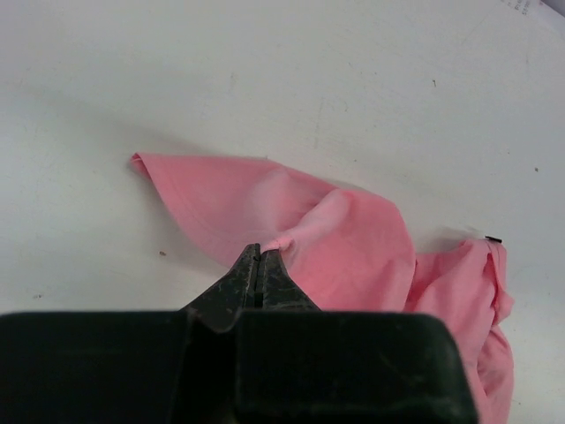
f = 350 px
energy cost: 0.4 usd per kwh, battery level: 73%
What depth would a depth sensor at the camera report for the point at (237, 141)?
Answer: 386 mm
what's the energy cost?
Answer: 0.4 usd per kwh
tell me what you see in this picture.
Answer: a black gripper reaches toward a crumpled pink cloth lying on a whitish surface with a few small dark specks.
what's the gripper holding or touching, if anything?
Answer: its tips seem to be pinching or touching a fold of pink cloth.
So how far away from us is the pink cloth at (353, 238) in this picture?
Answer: 397 mm
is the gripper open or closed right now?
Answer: it looks closed, with the finger tips together.
